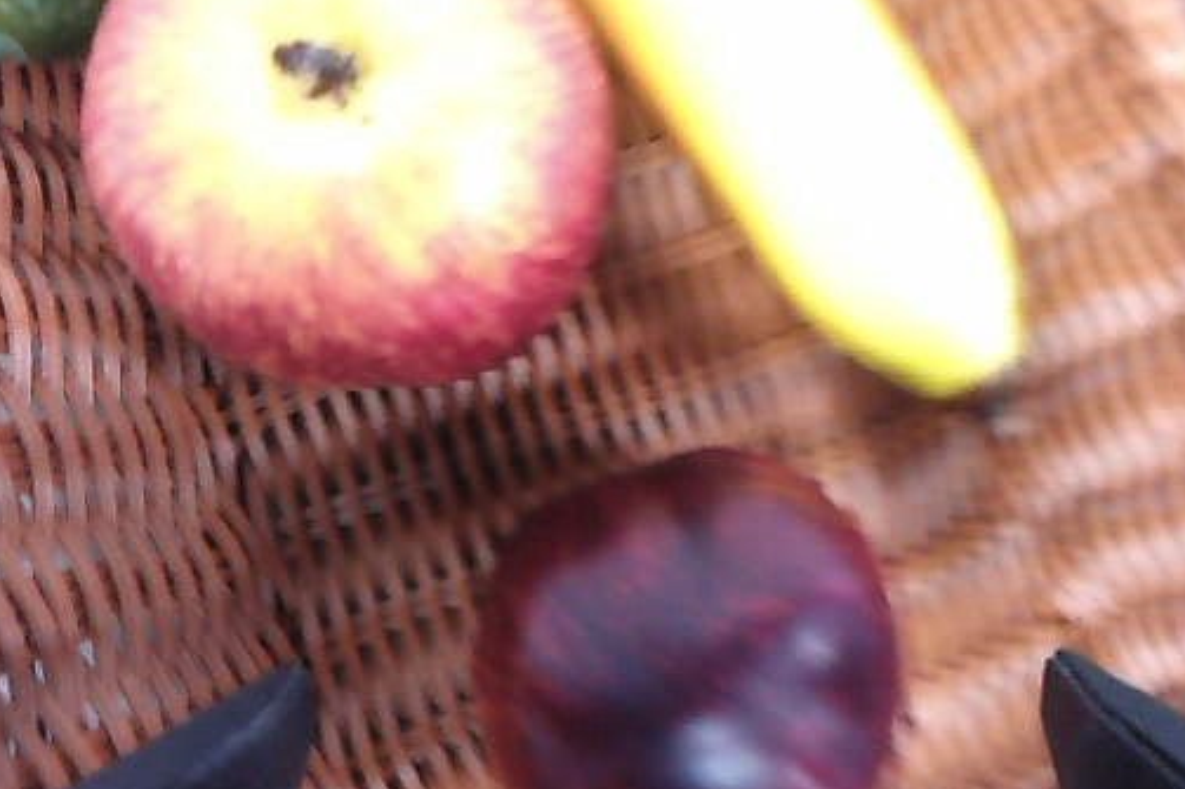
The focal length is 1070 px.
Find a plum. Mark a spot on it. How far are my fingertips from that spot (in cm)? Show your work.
Where the fingertips would meet: pixel (690, 687), depth ≈ 12.3 cm
Plum: pixel (689, 662), depth ≈ 12.5 cm
Forward = object depth - fingertip depth = 12.5 - 12.3 = 0.2 cm
Right of the fingertips ≈ 0.0 cm
Down from the fingertips ≈ -0.2 cm
Distance = √(forward² + right² + down²) = √(0.2² + 0.0² + (-0.2)²) = 0.3 cm
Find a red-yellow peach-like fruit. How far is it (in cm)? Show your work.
Position in the image: (347, 121)
Edges: (83, 127), (611, 127)
Apparent span = 611 - 83 = 528 px
Actual span ≈ 6.6 cm
Depth = focal length × actual span / apparent span = 1070 × 6.6 / 528 = 13.4 cm
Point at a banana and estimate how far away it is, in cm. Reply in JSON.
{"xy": [771, 100], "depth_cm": 15.8}
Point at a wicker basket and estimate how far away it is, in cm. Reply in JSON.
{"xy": [1136, 455], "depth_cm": 17.0}
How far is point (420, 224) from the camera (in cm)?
12.9
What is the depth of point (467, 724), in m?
0.183
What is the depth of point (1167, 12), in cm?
15.3
